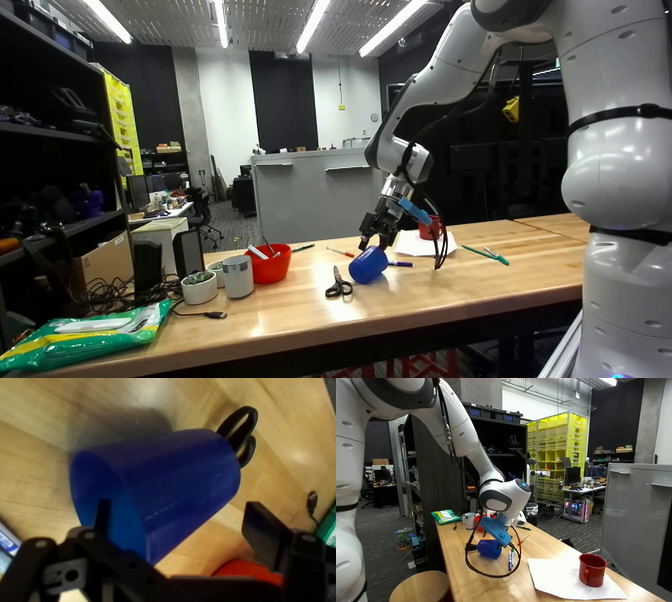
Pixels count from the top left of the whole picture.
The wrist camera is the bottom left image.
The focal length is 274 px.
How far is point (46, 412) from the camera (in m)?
0.159
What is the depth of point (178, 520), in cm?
14.7
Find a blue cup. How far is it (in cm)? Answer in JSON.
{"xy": [181, 475], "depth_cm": 15.3}
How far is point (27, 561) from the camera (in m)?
0.098
